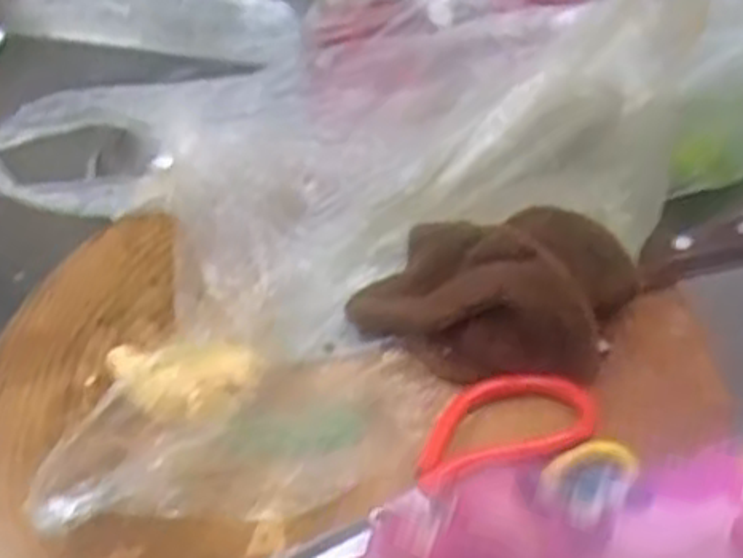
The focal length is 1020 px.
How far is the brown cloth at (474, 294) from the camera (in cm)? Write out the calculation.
Opposite edges: (355, 294), (635, 294)
Real size ≈ 15.8 cm
Size in the image = 635 - 355 = 280 px
Depth = focal length × real size / size in the image = 1020 × 15.8 / 280 = 57.6 cm
